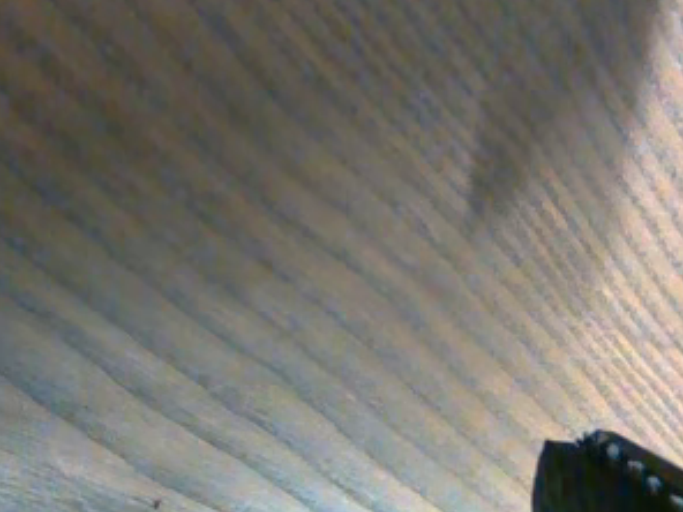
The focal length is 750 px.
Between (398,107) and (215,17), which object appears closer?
(215,17)

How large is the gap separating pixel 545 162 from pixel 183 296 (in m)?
0.067

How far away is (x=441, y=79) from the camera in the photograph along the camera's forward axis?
0.388ft

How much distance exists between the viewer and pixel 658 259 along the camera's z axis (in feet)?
0.531

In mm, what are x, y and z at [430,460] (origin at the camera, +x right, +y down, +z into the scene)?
(16, 40, 155)

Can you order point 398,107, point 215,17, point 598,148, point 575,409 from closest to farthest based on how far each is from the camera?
point 215,17 → point 398,107 → point 598,148 → point 575,409

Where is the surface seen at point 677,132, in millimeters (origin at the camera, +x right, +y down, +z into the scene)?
(60, -23, 149)

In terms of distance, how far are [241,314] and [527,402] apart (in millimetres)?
70

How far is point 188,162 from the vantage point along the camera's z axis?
10.3 cm

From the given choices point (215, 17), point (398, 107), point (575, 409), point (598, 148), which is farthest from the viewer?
point (575, 409)

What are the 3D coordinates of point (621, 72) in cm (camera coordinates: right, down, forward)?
(4.6, -3.1, 13.6)

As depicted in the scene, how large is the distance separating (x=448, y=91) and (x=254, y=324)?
1.87 inches

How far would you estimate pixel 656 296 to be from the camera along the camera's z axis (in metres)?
0.166

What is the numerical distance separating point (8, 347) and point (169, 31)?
0.050m

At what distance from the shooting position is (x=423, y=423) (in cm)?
14.9

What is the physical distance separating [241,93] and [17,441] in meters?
0.062

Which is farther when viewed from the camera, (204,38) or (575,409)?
(575,409)

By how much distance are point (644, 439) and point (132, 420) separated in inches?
4.84

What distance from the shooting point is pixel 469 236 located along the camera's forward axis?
5.30 inches

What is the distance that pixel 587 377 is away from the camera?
167 millimetres

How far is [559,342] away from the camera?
158 millimetres

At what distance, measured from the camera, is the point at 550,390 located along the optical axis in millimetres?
163

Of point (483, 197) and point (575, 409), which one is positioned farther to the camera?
point (575, 409)
